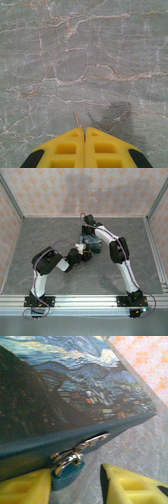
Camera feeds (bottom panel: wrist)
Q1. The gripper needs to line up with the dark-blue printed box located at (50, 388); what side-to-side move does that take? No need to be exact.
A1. 12 mm to the left

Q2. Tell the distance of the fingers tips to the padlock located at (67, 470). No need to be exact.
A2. roughly 8 mm

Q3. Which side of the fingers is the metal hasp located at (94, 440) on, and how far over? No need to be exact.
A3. 11 mm to the right

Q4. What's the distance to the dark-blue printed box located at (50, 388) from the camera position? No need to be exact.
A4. roughly 68 mm

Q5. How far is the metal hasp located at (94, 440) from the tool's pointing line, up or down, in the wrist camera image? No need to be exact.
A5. 29 mm up

